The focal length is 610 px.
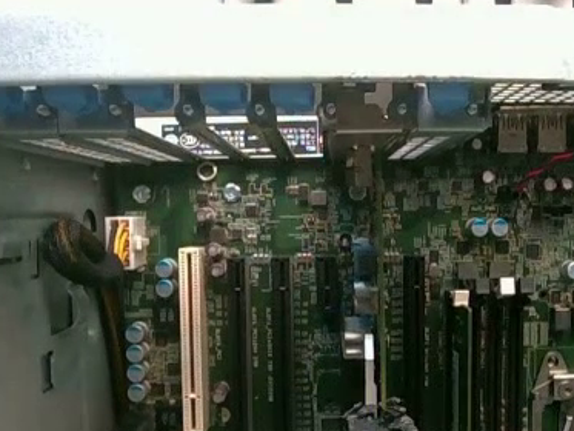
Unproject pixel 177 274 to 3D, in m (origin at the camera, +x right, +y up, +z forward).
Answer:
(-0.050, -0.028, 0.287)

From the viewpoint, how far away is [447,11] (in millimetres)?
132

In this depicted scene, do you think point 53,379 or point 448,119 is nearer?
point 448,119

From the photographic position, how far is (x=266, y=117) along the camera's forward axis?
0.177 m

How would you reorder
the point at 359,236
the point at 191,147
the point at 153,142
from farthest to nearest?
the point at 359,236, the point at 191,147, the point at 153,142

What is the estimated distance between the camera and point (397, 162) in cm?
28.1

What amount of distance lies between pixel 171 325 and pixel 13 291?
0.296ft

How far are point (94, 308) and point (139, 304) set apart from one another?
2.0 centimetres

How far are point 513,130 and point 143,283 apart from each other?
7.20 inches

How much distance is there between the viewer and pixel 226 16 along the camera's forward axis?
136mm

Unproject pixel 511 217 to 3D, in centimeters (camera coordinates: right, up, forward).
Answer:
(10.6, -0.1, 27.8)

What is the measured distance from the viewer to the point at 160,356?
11.37 inches

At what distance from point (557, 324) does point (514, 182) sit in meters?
0.070

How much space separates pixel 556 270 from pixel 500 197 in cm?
4.4

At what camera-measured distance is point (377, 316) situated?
0.216m

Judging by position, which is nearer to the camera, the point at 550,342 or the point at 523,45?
the point at 523,45

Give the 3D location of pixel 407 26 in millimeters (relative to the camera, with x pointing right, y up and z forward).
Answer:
(26, 41, 133)

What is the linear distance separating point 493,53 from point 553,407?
0.210 meters

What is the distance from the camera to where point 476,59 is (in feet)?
0.435

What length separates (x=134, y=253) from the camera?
0.897ft

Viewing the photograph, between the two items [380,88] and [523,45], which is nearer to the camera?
[523,45]

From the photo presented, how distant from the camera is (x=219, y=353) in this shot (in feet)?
0.942

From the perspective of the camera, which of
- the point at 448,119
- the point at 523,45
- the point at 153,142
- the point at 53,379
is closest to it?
the point at 523,45
